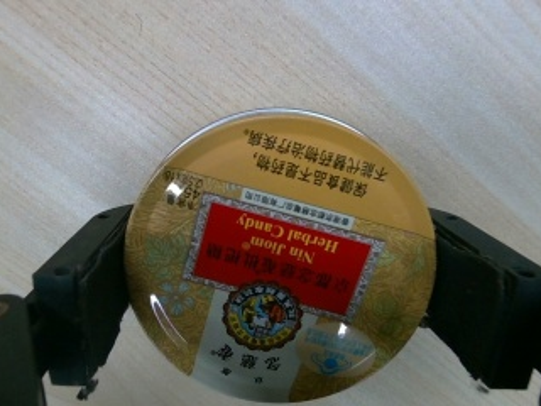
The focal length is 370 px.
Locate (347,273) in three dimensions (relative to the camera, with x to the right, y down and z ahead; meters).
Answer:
(0.014, 0.013, 0.071)

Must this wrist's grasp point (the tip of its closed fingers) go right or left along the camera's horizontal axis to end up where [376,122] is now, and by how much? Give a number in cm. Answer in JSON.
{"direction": "right", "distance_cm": 3.0}

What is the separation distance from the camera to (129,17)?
3.59 inches

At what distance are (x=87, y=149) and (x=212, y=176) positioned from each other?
52 millimetres

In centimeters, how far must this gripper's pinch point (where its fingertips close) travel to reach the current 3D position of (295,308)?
4.3

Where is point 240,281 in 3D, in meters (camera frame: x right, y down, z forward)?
(-0.006, 0.015, 0.071)

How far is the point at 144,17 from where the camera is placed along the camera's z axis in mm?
91

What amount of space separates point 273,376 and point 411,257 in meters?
0.036

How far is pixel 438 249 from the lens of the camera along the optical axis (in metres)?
0.079

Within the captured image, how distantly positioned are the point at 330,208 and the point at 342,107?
4.2cm

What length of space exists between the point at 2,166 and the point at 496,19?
0.452 feet

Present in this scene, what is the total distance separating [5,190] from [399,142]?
11.2cm

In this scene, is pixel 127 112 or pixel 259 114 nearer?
pixel 259 114

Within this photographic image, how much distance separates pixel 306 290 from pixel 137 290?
3.4cm

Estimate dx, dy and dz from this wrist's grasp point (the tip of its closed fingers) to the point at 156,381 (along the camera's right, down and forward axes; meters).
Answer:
(-0.036, 0.052, 0.005)

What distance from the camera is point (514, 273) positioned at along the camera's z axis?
6.4 centimetres

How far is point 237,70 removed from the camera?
9.6 centimetres

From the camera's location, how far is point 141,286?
7.1cm

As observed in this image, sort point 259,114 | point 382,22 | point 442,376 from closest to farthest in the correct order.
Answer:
1. point 259,114
2. point 382,22
3. point 442,376

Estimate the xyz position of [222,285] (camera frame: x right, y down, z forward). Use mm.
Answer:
(-9, 16, 71)

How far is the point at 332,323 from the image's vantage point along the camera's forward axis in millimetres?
73

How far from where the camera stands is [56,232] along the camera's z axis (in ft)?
0.339

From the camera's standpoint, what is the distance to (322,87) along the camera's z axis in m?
0.099

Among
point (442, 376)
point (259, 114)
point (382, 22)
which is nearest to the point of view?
point (259, 114)

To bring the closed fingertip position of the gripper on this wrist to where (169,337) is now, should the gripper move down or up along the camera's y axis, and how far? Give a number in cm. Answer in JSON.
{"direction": "down", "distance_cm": 2.1}

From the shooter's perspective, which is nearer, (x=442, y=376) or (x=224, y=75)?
(x=224, y=75)

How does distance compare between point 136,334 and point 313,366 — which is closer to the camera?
point 313,366
